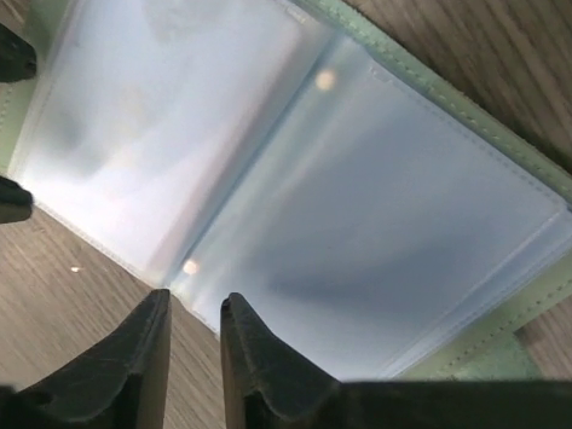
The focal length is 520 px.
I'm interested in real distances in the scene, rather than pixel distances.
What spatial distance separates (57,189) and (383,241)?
103 mm

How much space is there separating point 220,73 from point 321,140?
0.031 metres

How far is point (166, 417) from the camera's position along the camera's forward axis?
0.206 metres

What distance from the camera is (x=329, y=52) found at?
13.2 cm

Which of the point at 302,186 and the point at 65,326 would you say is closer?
the point at 302,186

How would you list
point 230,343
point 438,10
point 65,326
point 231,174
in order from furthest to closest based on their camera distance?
point 65,326 > point 231,174 > point 438,10 > point 230,343

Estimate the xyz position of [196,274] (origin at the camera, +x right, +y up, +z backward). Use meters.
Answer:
(-0.029, -0.020, -0.166)

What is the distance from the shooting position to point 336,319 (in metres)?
0.159

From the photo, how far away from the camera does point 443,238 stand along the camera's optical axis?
14.4cm

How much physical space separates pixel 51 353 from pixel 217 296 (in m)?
0.094

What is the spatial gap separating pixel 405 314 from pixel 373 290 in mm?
12

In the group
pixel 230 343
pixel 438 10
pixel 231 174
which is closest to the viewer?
pixel 230 343

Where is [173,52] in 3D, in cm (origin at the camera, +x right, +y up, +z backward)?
(-3.0, 4.2, -13.6)

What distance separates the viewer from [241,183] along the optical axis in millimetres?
151

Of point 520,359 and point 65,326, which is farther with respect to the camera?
point 65,326

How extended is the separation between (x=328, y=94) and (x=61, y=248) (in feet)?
0.368

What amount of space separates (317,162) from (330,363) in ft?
0.209

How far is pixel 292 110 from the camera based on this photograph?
5.46 inches

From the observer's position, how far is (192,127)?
0.474ft

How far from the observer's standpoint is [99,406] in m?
0.064

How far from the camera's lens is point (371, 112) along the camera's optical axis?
135 millimetres

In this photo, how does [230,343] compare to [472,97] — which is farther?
[472,97]

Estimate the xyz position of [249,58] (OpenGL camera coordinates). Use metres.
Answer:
(-0.010, 0.039, -0.134)
